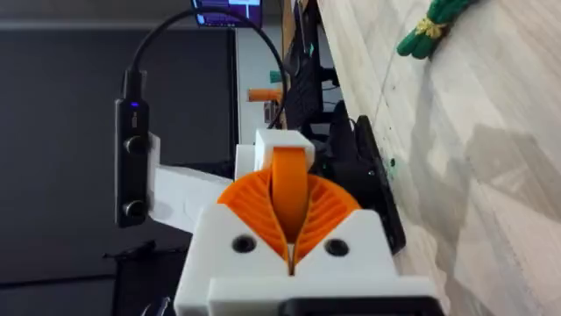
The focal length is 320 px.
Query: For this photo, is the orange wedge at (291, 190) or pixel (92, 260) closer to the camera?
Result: the orange wedge at (291, 190)
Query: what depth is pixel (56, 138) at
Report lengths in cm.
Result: 214.6cm
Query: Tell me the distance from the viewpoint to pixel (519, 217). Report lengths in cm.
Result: 22.3cm
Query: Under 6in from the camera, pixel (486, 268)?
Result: no
